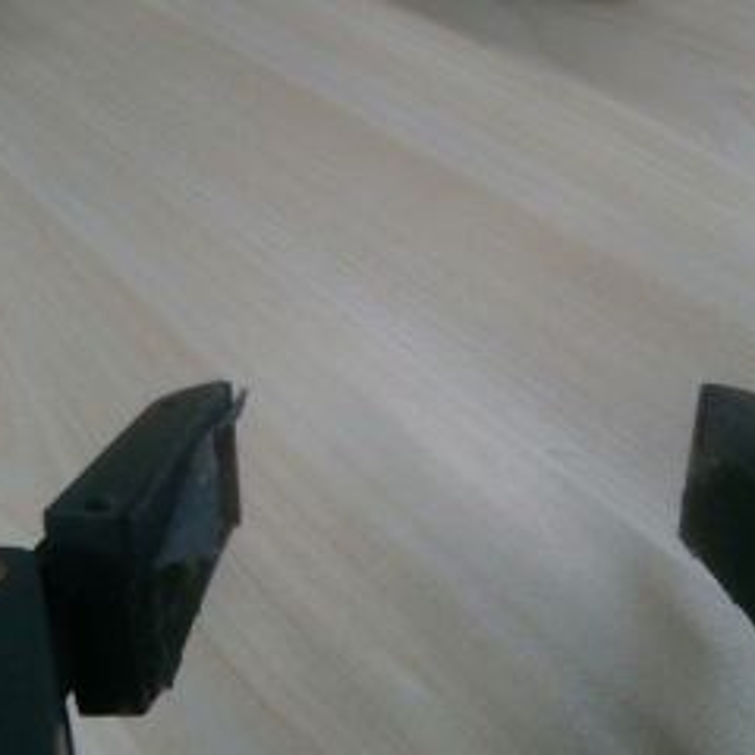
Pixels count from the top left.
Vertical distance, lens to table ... 0.129 metres
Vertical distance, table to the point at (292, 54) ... 0.000 metres
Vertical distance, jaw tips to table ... 0.029 metres
